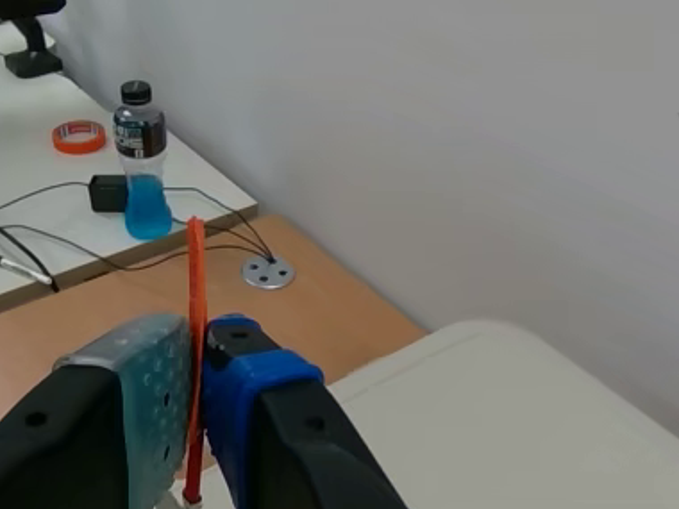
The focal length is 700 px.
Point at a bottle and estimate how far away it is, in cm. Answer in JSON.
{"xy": [140, 122], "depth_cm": 90.3}
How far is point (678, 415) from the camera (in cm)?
65.6
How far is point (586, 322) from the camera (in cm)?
70.1
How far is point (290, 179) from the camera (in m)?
1.032
